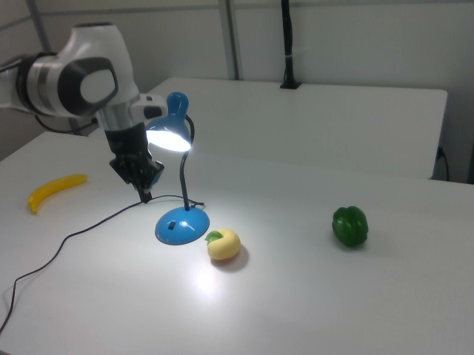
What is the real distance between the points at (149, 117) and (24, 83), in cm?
21.1
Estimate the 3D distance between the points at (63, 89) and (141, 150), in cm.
20.5
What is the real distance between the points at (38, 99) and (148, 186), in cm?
26.7
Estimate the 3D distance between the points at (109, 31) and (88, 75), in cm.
9.9
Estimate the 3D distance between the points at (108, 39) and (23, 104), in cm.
17.7
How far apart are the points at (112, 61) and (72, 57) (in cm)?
7.2
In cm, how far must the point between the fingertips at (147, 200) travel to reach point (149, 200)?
1.4
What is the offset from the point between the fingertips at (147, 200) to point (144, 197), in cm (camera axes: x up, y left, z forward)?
0.7, 0.1, -1.8
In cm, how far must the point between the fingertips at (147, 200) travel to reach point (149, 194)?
2.4
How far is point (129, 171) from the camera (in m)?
0.893
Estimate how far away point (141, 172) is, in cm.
88.5
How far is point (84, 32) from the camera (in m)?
0.727
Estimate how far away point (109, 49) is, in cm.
74.7
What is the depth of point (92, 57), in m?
0.723
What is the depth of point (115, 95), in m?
0.778
